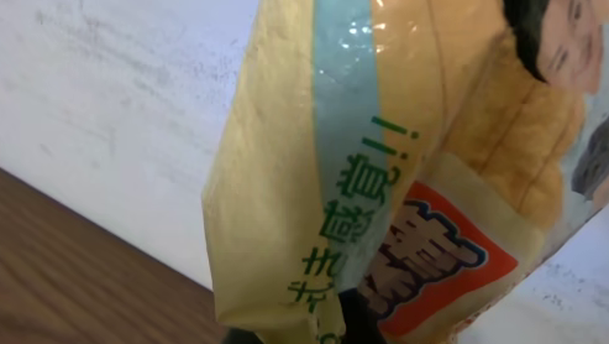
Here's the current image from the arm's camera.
What distance is there between the point at (x=429, y=317) and the point at (x=241, y=224)? Use centimeters. Return JSON.
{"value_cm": 5.1}

What distance is there between the point at (x=476, y=235) and the point at (x=537, y=311)? Use centimeters. Return JSON.
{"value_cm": 12.6}

What distance is there between the point at (x=544, y=219) and the point at (x=472, y=303)? Use centimeters. Return JSON.
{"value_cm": 2.6}

From the camera, how far is the point at (x=472, y=303)? Use centimeters. Return JSON.
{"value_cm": 9.1}

